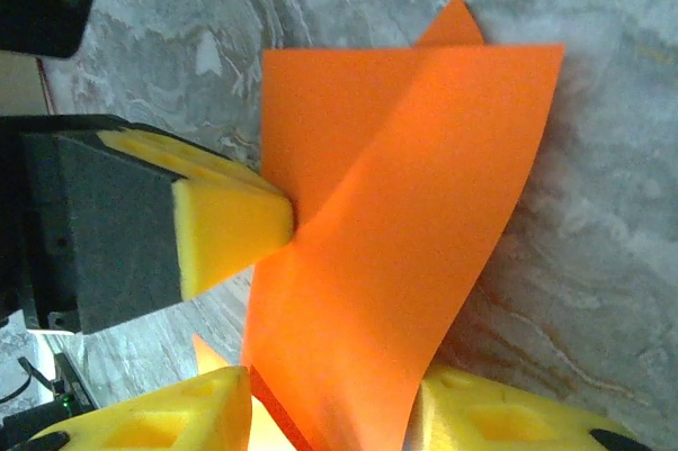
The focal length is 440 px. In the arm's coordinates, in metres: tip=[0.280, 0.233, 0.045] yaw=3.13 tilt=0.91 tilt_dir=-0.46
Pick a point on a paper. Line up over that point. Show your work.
Paper: pixel (398, 150)
Spot straight below the gripper: (402, 353)
Gap right in the picture: about -0.002 m
Gap up in the picture: about 0.051 m
Picture right, in the arm's axes = (cos(yaw), sin(yaw)) = (cos(3.13), sin(3.13)) = (-1.000, 0.012)
Picture up, in the arm's axes = (-sin(yaw), cos(yaw)) = (-0.012, -1.000)
Move = gap right * picture right + gap up * picture up = -0.002 * (-1.000, 0.012) + 0.051 * (-0.012, -1.000) = (0.001, -0.051) m
New position = tip + move = (0.280, 0.233) + (0.001, -0.051) = (0.281, 0.182) m
Distance to move = sqrt(0.001^2 + (-0.051)^2) = 0.051 m
Lined up before moving (within 0.02 m)? 0.051 >= 0.02, so no
